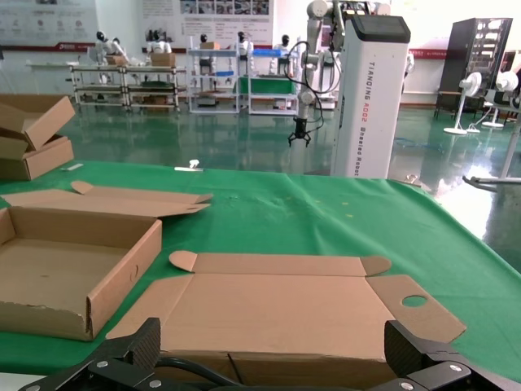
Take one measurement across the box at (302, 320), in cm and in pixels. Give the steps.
Physical span ≈ 34.7 cm
Edges: (123, 316), (463, 325)
Span in pixels = √((463 − 123)² + (325 − 316)²) = 340 px
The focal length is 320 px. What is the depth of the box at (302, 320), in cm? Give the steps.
Distance from the camera = focal length × physical span / span in pixels = 320 × 34.7 / 340 = 32.7 cm
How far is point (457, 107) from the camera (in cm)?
455.8
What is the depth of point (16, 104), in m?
0.820
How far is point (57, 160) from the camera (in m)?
0.788
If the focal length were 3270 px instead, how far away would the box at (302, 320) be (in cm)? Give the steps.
Distance from the camera = focal length × physical span / span in pixels = 3270 × 34.7 / 340 = 333.7 cm
